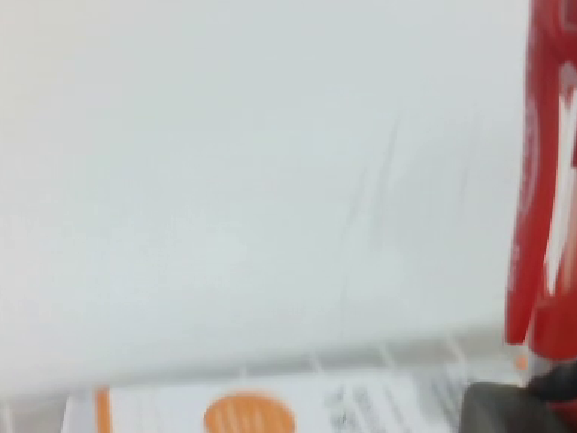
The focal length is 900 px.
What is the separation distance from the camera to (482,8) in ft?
1.625

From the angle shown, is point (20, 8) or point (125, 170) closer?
point (20, 8)

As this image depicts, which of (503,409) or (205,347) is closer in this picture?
(503,409)

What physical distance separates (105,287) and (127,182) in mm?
68

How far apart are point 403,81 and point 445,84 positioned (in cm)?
2.6

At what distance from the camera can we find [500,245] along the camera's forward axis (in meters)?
0.584

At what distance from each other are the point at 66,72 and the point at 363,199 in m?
0.189

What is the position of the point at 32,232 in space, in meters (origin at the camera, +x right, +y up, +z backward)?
(-0.137, -0.008, -0.477)

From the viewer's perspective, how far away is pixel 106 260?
0.500 m

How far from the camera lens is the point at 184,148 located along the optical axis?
0.481 metres

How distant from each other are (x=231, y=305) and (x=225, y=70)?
15.0 cm

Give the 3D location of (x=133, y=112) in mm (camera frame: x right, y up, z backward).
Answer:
(-79, 53, -461)

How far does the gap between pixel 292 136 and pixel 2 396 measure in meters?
0.230

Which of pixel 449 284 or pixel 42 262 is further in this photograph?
pixel 449 284

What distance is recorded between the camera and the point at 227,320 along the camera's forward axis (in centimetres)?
54.9

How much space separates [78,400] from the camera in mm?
528

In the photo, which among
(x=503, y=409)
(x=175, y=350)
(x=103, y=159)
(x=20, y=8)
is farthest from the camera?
(x=175, y=350)

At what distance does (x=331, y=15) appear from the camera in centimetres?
47.0

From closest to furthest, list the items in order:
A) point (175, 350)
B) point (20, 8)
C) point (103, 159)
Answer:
1. point (20, 8)
2. point (103, 159)
3. point (175, 350)

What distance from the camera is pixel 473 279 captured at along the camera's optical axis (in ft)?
1.940

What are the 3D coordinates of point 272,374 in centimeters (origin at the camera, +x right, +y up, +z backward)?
(-1.0, -9.8, -55.9)

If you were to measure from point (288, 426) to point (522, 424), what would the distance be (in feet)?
1.388

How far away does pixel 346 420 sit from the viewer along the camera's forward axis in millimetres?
518
